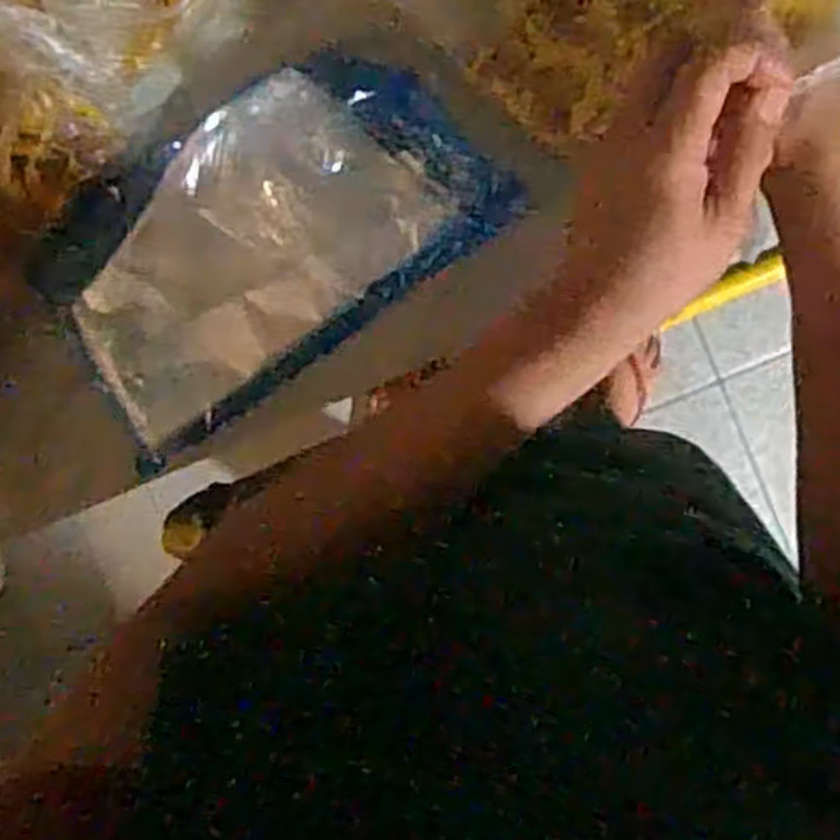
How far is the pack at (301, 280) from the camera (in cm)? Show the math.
Edges: (80, 358), (448, 102)
Actual size ≈ 23.8 cm
Size in pixels = √((448 - 80)² + (358 - 102)²) = 448 px
Focal length ≈ 980 px
Depth = focal length · actual size / size in pixels = 980 · 23.8 / 448 = 52.1 cm
